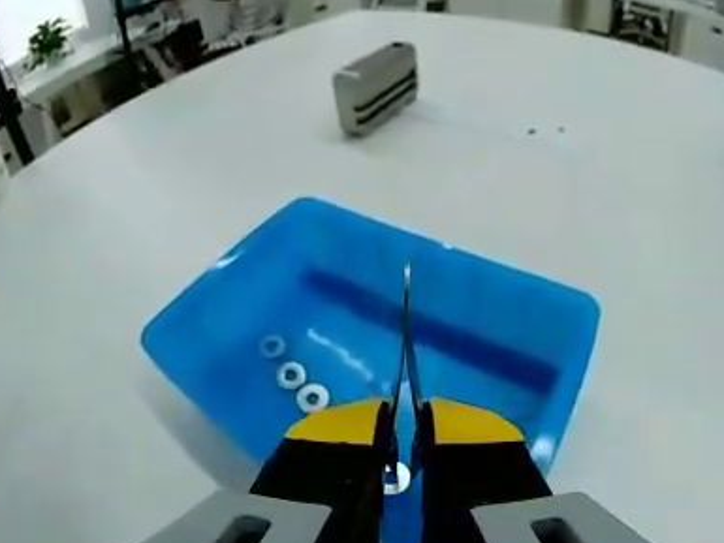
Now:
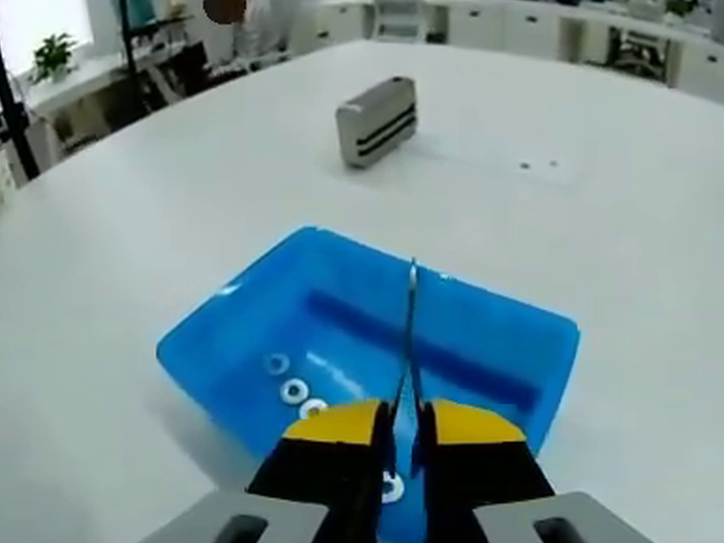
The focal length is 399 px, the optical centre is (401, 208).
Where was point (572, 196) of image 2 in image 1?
[581, 163]
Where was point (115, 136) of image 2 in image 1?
[109, 116]
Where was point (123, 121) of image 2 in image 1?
[118, 100]
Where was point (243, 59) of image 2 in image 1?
[239, 33]
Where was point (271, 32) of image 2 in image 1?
[268, 7]
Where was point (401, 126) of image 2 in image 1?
[401, 92]
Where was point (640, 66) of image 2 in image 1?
[643, 36]
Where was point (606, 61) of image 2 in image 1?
[609, 30]
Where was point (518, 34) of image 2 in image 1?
[519, 4]
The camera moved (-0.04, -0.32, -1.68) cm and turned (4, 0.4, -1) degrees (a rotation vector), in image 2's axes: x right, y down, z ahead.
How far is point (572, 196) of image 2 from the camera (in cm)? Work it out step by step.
Match in image 1: (581, 163)
Lens distortion: too large to triangulate
Depth by eye ≈ 35.3 cm
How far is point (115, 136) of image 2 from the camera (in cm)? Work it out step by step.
Match in image 1: (109, 116)
Lens distortion: too large to triangulate
Depth by eye ≈ 58.5 cm
